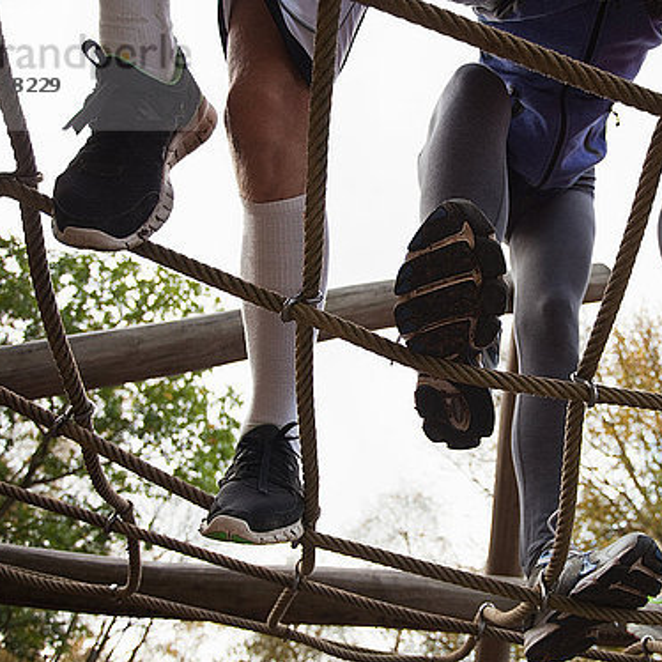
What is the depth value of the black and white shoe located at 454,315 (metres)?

About 1.352 m.

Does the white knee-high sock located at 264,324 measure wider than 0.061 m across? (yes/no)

Yes.

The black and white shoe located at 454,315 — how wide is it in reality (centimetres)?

About 11.8 cm.

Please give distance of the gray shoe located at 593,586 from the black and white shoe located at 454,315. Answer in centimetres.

About 37.6 cm.

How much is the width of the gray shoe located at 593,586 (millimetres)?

About 108 mm.

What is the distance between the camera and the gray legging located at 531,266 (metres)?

About 1.746 m.

